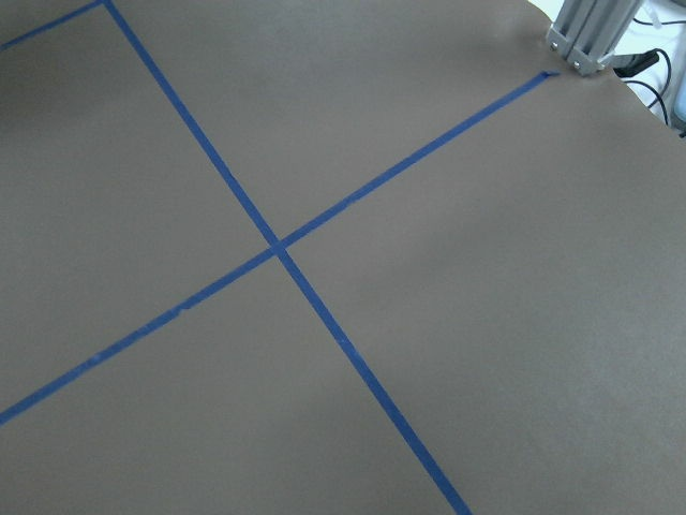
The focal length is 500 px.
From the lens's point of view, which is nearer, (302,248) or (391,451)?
(391,451)

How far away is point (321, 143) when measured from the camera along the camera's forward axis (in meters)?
0.511

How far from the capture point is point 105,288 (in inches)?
17.99

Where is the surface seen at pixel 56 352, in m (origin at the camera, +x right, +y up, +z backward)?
(-0.254, -0.085, -0.436)

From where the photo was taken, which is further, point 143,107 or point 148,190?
point 143,107

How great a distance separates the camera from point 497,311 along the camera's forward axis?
0.439 metres

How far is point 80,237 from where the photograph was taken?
47.7cm

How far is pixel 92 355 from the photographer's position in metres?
0.433

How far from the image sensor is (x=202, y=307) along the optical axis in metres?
0.448

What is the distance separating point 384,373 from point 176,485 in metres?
0.188

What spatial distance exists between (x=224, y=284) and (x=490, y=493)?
28.2 cm

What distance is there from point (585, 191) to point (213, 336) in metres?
0.377

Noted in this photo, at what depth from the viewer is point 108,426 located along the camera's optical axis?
0.411 meters

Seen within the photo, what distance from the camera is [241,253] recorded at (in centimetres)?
46.7

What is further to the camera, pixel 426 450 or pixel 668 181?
pixel 668 181

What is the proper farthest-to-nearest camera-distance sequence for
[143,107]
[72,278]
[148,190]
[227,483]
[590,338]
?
[143,107] → [148,190] → [72,278] → [590,338] → [227,483]

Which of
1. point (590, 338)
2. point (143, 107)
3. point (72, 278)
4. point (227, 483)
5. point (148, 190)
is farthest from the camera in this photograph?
point (143, 107)

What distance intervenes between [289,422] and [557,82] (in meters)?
0.442

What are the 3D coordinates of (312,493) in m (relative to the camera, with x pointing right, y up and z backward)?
(-0.025, -0.186, -0.388)

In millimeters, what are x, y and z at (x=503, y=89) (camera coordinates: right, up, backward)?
(170, 178, -530)

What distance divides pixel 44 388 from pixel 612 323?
494mm

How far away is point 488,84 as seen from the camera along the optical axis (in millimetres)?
534

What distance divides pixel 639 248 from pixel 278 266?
33.5 centimetres
